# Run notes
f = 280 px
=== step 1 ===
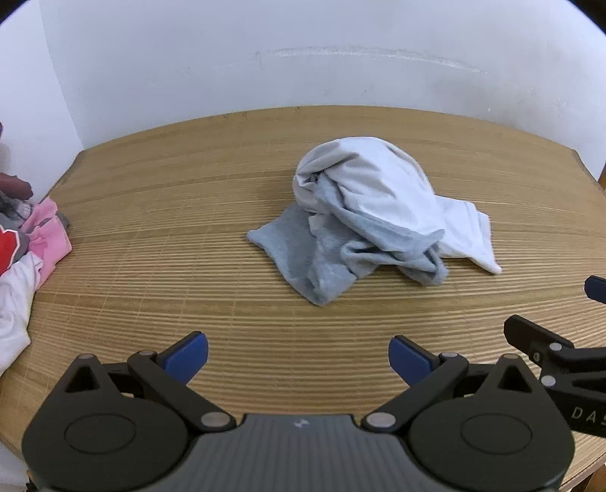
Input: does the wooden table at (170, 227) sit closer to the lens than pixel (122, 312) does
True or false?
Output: false
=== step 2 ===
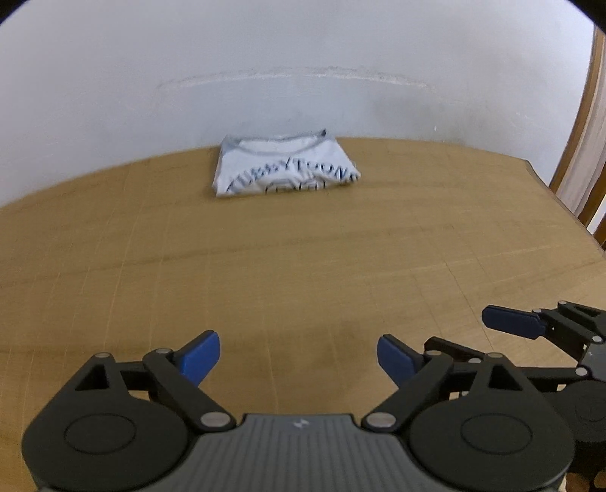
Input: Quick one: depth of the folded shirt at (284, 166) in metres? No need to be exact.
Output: Somewhere near 0.48 m.
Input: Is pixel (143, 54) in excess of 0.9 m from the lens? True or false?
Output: false
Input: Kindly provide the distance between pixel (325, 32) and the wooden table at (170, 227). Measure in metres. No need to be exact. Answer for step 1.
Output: About 0.54 m.
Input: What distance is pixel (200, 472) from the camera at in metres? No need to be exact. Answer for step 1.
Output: It's about 0.04 m away.
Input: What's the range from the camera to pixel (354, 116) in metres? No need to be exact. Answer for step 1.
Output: I'd estimate 0.47 m.
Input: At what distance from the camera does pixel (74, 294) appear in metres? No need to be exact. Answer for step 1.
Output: I'd estimate 0.26 m.
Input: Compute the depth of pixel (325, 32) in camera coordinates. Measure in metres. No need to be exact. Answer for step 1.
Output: Looks like 0.47 m.
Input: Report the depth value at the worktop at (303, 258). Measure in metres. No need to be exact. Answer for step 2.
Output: Maybe 0.39 m.
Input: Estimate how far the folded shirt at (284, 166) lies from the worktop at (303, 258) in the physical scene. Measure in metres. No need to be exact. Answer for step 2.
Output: ~0.19 m
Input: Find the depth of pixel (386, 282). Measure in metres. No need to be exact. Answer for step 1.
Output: 0.25 m, roughly.
